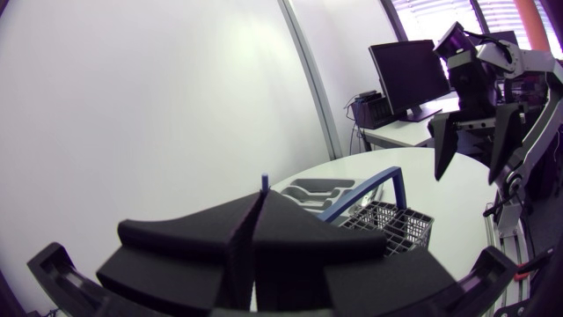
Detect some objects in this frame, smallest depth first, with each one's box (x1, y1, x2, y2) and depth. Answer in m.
- gray cutlery tray: [281, 179, 382, 213]; 0.663 m
- white desk: [362, 92, 459, 148]; 1.033 m
- black computer monitor: [369, 40, 450, 122]; 1.056 m
- black desktop computer: [351, 92, 406, 129]; 1.250 m

